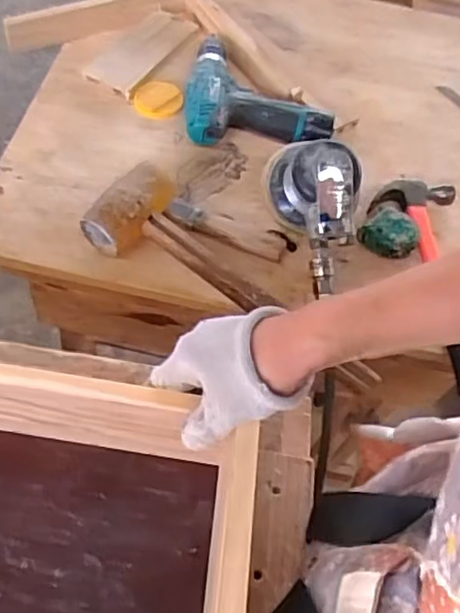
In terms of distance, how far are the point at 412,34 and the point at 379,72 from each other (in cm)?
15.0

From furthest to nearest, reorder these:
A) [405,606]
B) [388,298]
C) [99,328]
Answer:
[99,328]
[388,298]
[405,606]

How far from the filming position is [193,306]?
66.4 cm

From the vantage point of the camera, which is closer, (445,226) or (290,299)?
(290,299)

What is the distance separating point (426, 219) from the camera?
754 millimetres

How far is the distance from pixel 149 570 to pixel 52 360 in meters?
0.189

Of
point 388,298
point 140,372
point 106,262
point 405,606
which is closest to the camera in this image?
point 405,606

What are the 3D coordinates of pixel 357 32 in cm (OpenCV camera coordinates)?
(20.2, -43.8, 95.5)

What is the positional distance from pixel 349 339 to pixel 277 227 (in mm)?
347

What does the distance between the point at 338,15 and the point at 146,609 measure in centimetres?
88.4

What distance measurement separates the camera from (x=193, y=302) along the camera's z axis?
66.0cm

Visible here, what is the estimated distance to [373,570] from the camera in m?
0.342

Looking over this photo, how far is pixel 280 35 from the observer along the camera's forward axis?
0.923 meters

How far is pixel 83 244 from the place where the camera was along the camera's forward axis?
26.28 inches

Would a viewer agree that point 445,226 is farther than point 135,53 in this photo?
No

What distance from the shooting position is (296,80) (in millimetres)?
866

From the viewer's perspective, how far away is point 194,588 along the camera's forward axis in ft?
1.559

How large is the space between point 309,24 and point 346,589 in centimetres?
84.7

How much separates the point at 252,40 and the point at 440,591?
82.9cm

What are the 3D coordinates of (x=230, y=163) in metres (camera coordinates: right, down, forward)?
(0.000, -0.182, 0.763)

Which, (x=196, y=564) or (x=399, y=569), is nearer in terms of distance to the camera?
(x=399, y=569)

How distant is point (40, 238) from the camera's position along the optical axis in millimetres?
661

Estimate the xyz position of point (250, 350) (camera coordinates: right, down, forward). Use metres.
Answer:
(0.012, 0.026, 0.392)
